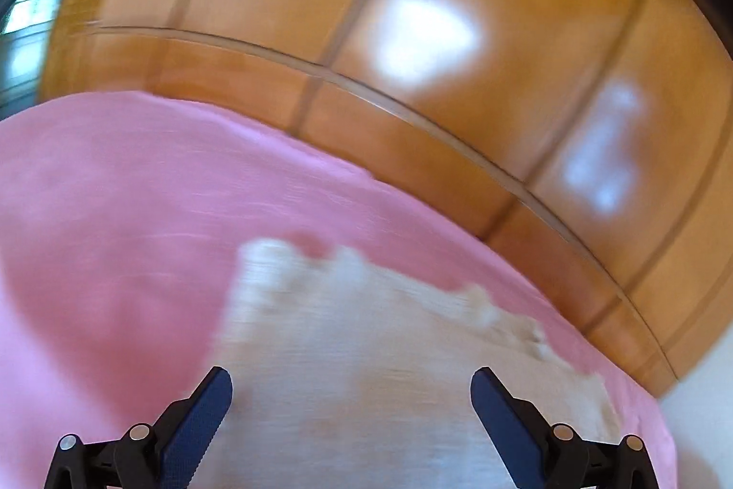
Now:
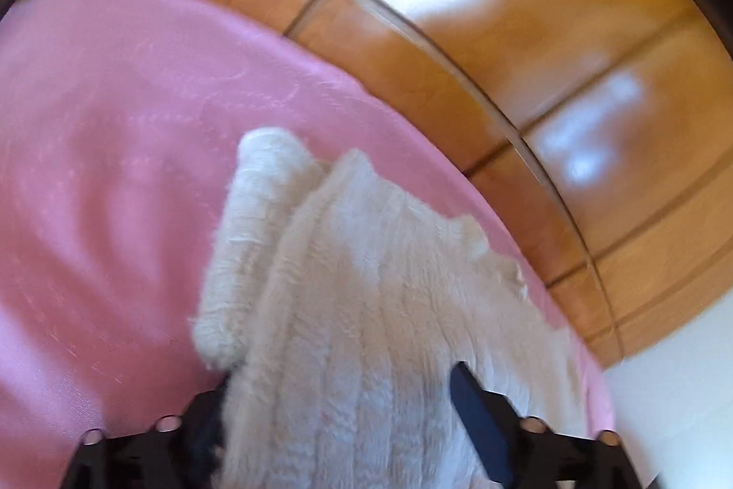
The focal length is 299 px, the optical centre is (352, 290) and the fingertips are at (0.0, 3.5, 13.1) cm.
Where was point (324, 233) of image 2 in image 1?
[309, 334]
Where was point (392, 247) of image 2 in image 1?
[378, 335]
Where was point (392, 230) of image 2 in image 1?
[380, 319]
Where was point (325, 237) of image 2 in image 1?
[310, 336]
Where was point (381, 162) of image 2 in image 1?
[380, 250]
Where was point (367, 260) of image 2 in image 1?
[350, 351]
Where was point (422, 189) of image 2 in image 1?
[426, 267]
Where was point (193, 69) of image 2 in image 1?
[204, 185]
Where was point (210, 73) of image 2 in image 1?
[220, 188]
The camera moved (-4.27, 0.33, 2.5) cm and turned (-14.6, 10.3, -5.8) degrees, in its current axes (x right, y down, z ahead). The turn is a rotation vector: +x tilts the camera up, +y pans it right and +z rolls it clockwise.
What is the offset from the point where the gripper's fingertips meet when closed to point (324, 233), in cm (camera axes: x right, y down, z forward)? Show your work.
Match in image 1: (309, 334)
Lens distortion: small
With the camera's turn undone = (309, 334) rotated by (14.6, -10.3, 5.8) degrees = (252, 250)
Shift in x = 252 - 324 = -72 px
Pixels from centre = 252 - 352 = -100 px
Depth = (focal length * move right - pixels from centre * move ahead) / shift = (299 * (-4.27) - (-100) * 2.5) / (-72) = (-1276.73 - (-250)) / (-72) = -1026.73 / (-72) = 14.3 cm
Right of the camera = (x - centre x) * depth / focal length = (324 - 352) * 14.3 / 299 = -1.3 cm
Down from the camera = (y - centre y) * depth / focal length = (233 - 290) * 14.3 / 299 = -2.7 cm
From the fingertips = (right, down, depth) - fingertips = (-1.3, -2.7, 14.3) - (0.0, 3.5, 13.1) = (-1.3, -6.2, 1.2) cm
Between the fingers? no
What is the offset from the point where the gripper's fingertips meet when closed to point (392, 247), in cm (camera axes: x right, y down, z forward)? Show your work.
Match in image 1: (378, 335)
Lens distortion: small
With the camera's turn undone = (378, 335) rotated by (14.6, -10.3, 5.8) degrees = (323, 258)
Shift in x = 323 - 392 = -69 px
Pixels from centre = 323 - 352 = -29 px
Depth = (focal length * move right - pixels from centre * move ahead) / shift = (299 * (-4.27) - (-29) * 2.5) / (-69) = (-1276.73 - (-72.5)) / (-69) = -1204.23 / (-69) = 17.5 cm
Right of the camera = (x - centre x) * depth / focal length = (392 - 352) * 17.5 / 299 = 2.3 cm
Down from the camera = (y - centre y) * depth / focal length = (247 - 290) * 17.5 / 299 = -2.5 cm
From the fingertips = (right, down, depth) - fingertips = (2.3, -2.5, 17.5) - (0.0, 3.5, 13.1) = (2.3, -6.0, 4.4) cm
Between the fingers? no
